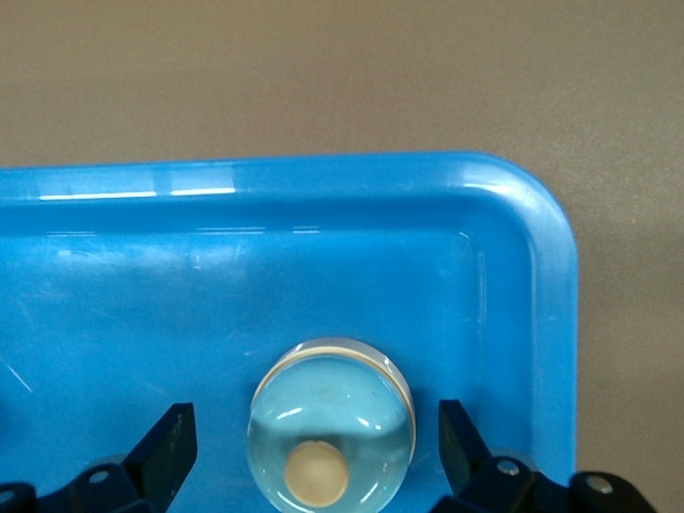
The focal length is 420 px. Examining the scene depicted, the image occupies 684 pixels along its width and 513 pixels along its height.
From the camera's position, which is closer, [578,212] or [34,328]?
[578,212]

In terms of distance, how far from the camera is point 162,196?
13.7 centimetres

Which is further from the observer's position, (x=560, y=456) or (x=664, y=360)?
(x=664, y=360)

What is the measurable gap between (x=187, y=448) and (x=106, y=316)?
7.3 centimetres

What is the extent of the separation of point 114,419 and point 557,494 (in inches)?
6.80

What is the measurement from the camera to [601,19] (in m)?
0.151

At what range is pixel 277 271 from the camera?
0.167 metres

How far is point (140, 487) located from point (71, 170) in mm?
104

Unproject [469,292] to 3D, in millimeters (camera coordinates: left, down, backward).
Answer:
(-48, 13, -157)

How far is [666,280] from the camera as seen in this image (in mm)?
152

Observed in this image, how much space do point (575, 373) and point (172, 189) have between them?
0.142 meters

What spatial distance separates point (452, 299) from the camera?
0.158m

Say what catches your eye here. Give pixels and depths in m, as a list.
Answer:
- blue bell (328, 425): 0.131 m

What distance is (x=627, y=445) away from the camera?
6.16 inches

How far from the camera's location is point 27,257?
180 millimetres

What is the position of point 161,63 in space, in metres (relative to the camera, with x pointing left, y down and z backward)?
(0.076, -0.081, -0.171)

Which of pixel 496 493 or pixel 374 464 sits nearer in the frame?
pixel 496 493

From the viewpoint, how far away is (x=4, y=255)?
182 mm
